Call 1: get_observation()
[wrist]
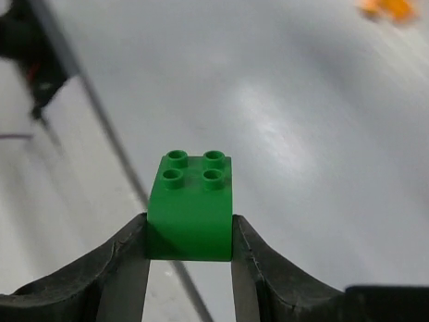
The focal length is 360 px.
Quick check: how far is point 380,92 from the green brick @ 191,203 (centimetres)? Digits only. 23.7
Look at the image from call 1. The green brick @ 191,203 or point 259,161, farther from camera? point 259,161
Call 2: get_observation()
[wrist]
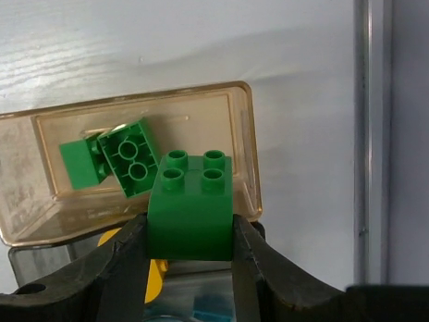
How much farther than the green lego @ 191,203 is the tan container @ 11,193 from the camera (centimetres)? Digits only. 9.4
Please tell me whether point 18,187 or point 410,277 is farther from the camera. point 410,277
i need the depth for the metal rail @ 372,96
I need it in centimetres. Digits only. 26.0
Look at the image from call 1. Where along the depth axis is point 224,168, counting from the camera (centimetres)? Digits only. 15.5
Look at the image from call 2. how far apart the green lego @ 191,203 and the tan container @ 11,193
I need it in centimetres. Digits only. 15.4
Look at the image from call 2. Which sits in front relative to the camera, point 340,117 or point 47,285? point 47,285
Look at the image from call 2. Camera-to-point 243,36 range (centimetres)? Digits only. 24.8
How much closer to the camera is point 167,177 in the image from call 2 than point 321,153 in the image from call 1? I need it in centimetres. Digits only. 18.5
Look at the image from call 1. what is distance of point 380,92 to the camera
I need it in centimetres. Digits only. 30.7
